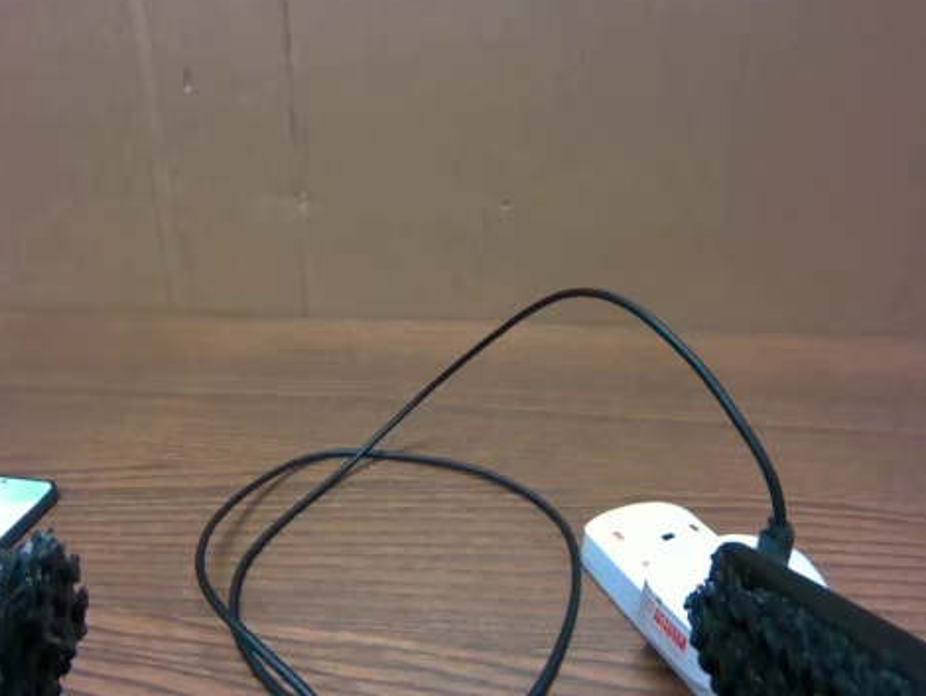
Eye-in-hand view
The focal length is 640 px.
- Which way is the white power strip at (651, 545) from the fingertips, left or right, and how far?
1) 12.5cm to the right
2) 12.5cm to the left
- 1) 12.5cm to the right
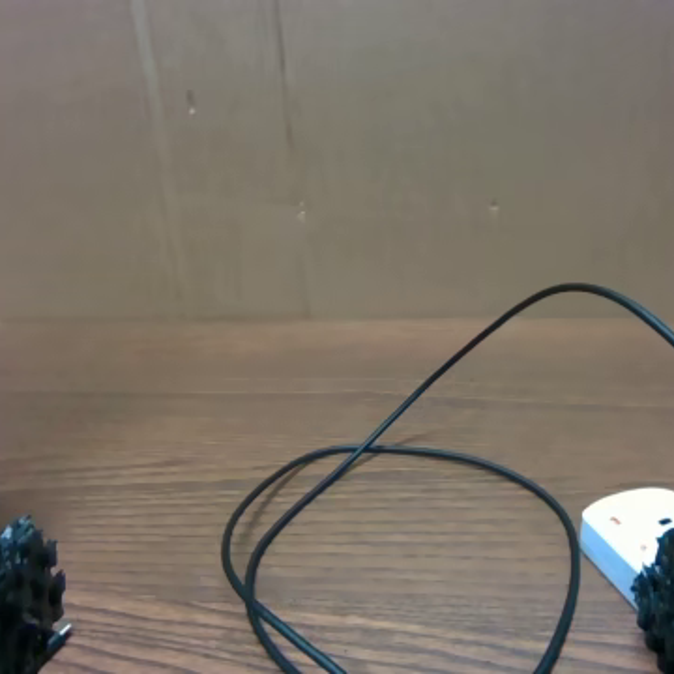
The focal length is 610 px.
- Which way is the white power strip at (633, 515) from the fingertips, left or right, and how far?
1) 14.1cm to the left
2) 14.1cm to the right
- 2) 14.1cm to the right
